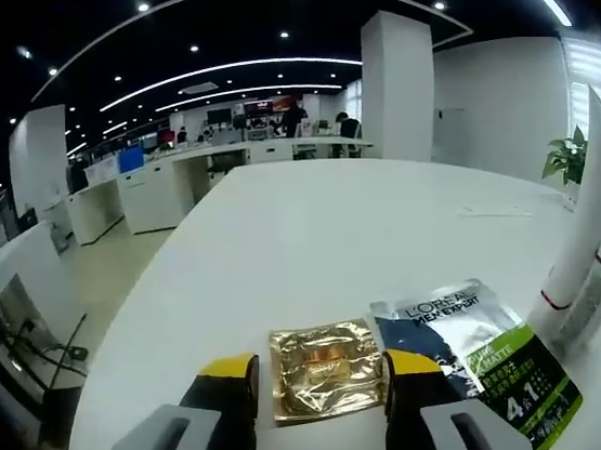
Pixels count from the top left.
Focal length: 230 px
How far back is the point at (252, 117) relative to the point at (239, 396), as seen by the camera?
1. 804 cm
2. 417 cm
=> 2
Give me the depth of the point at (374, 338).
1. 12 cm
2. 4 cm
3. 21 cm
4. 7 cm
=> 1
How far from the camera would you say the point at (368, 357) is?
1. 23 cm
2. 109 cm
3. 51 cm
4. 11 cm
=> 4
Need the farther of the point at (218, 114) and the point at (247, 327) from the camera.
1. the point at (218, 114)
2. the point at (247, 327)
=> 1
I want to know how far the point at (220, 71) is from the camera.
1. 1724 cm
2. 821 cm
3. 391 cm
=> 3
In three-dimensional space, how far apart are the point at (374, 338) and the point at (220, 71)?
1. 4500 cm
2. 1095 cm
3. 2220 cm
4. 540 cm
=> 4
